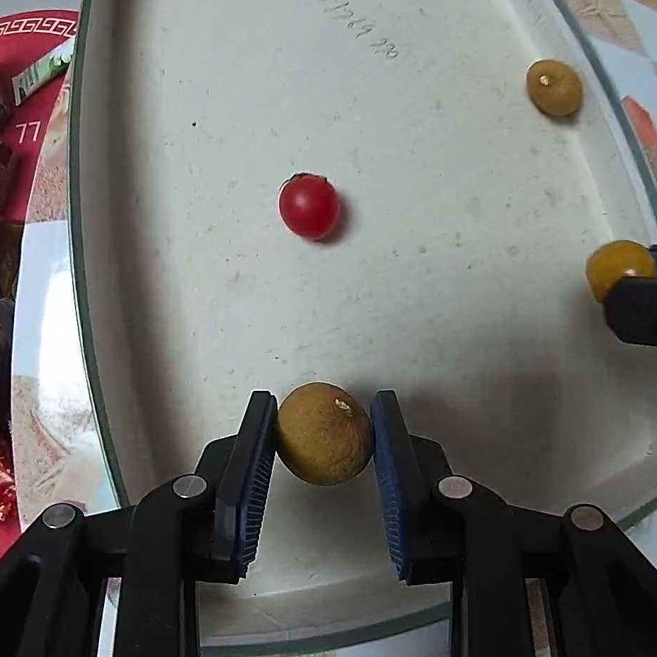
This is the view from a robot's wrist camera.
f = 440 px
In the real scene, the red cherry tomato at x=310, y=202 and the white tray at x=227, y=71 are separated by seventy-six millimetres, point to point.
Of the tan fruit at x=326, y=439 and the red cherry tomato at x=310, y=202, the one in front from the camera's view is the tan fruit.
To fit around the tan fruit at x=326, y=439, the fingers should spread twenty-eight millimetres.
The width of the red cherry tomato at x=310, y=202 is twenty millimetres.
